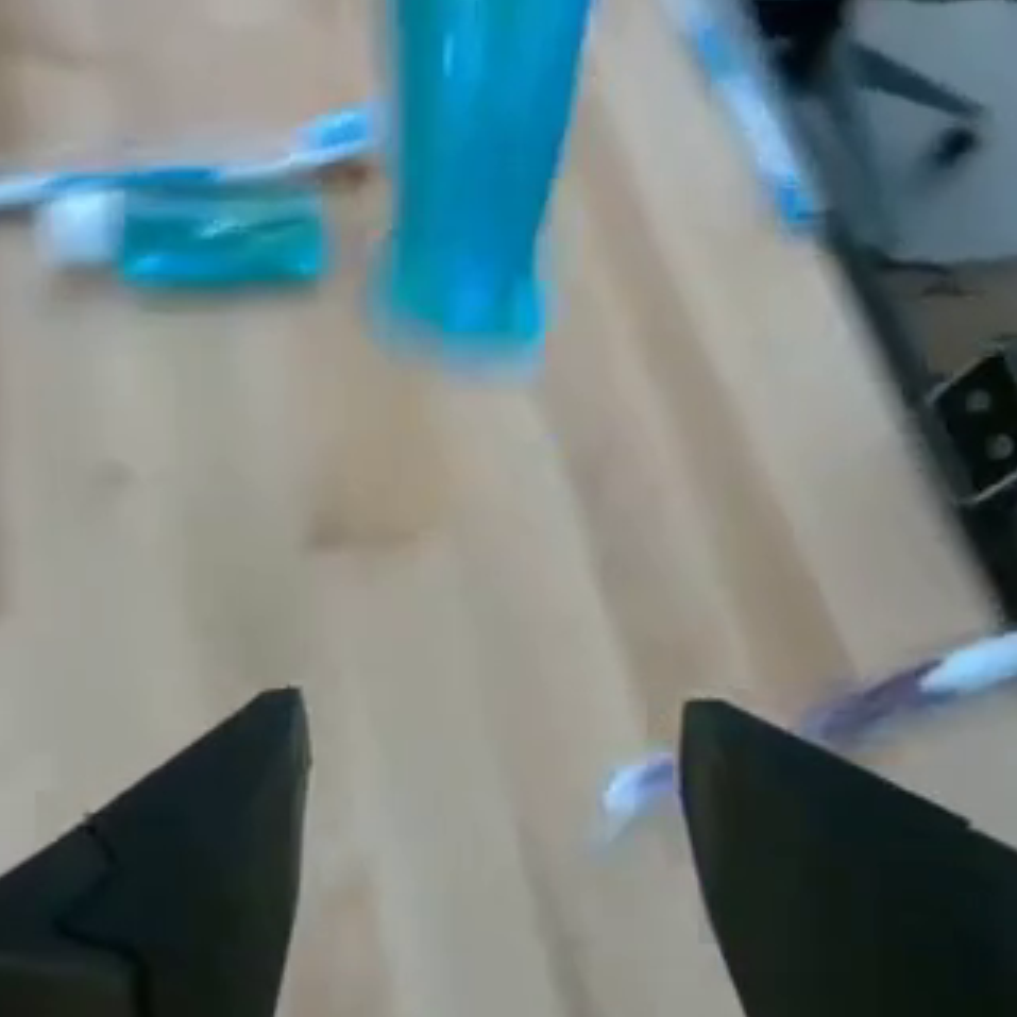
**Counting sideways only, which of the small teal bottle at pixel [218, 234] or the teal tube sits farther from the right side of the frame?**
the small teal bottle

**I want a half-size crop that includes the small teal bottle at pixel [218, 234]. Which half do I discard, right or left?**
right

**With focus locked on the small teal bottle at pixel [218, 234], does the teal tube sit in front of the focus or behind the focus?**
in front of the focus

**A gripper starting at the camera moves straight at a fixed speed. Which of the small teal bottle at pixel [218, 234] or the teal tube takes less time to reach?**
the teal tube

